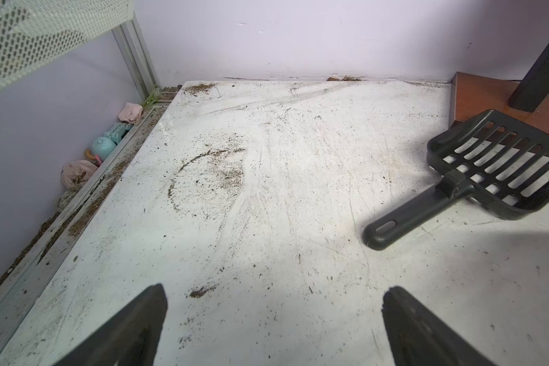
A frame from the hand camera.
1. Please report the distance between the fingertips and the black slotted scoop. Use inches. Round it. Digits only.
11
